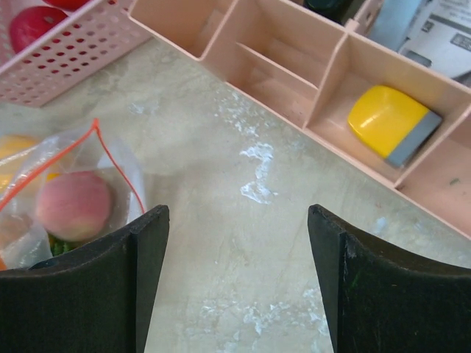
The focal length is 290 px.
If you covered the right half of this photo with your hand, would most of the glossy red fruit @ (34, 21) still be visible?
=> yes
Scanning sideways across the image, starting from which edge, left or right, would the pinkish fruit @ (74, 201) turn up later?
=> right
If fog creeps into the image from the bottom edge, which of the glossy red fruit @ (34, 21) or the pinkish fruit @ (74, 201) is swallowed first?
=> the pinkish fruit
